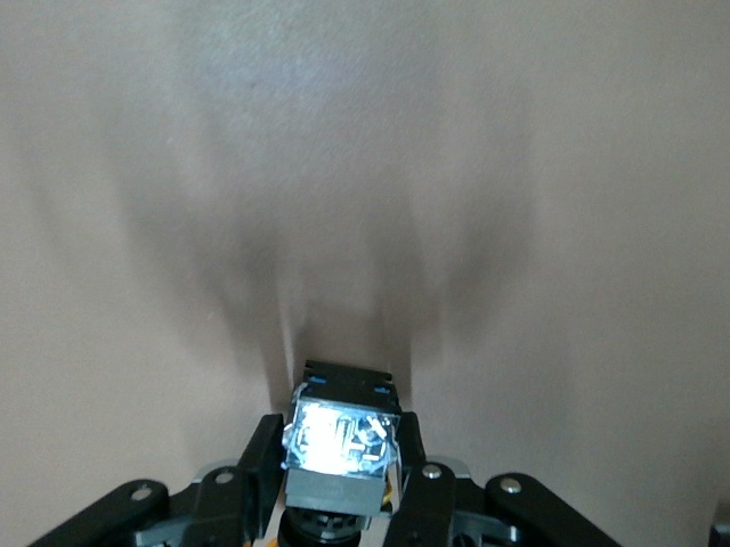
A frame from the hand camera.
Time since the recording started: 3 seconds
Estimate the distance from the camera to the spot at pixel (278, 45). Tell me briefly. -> It's 5.5 inches away.
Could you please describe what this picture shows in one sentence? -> A black robotic gripper holds a small object with a brightly lit clear section and a grey base in front of a plain, pale surface marked by soft shadows.
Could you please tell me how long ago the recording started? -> 3 seconds ago
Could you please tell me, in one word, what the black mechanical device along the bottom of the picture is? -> Gripper
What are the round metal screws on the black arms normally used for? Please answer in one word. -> Fastening
